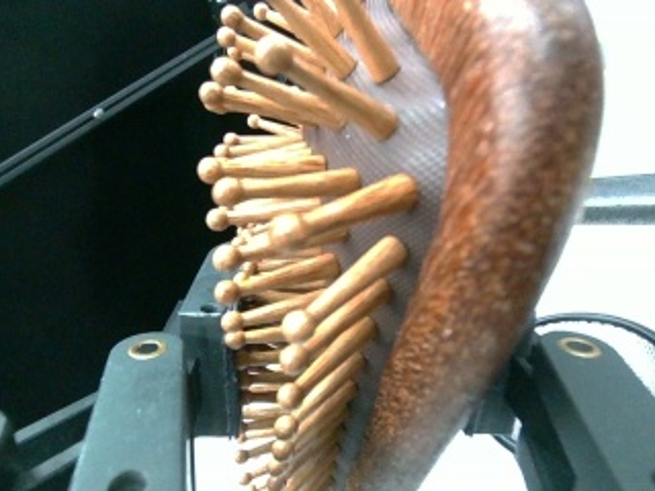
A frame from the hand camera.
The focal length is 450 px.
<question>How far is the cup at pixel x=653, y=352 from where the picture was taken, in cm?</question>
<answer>About 21 cm from the camera.</answer>
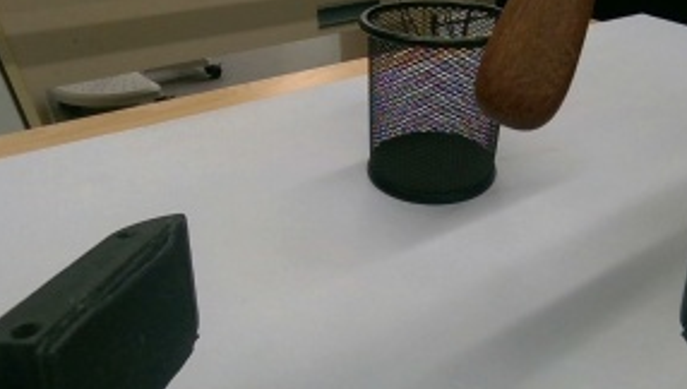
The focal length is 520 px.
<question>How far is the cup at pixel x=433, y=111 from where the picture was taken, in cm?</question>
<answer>About 28 cm from the camera.</answer>
